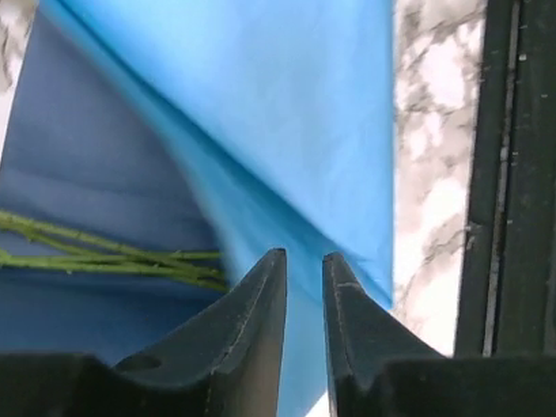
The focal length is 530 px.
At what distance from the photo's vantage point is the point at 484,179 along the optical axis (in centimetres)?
42.1

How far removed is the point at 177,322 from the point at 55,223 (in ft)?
0.345

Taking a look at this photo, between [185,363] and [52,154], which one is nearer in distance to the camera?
[185,363]

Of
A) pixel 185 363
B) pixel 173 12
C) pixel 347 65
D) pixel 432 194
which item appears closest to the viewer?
pixel 185 363

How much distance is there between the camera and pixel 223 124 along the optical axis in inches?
13.38

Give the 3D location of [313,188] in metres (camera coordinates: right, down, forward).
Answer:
(0.024, -0.014, 0.352)

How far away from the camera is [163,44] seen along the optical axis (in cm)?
32.4

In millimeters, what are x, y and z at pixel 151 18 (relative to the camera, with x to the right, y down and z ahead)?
(-74, -113, 319)

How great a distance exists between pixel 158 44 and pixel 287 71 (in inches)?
3.15

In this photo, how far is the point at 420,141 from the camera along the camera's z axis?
41.0 centimetres

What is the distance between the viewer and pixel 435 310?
412 millimetres

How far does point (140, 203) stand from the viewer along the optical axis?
37.6 centimetres

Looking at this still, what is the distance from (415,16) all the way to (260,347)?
1.243 ft

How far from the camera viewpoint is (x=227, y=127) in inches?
13.39

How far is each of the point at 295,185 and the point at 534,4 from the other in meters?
0.269

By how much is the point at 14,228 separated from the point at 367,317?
325 millimetres

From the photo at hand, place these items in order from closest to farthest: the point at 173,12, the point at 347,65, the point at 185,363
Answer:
the point at 185,363
the point at 173,12
the point at 347,65

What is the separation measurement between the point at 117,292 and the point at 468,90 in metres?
0.306

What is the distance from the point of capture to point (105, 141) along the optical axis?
0.372 meters

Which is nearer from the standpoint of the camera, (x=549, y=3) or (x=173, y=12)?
(x=173, y=12)

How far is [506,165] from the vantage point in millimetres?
424

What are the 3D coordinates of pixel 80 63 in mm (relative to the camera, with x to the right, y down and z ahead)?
(-133, -99, 370)
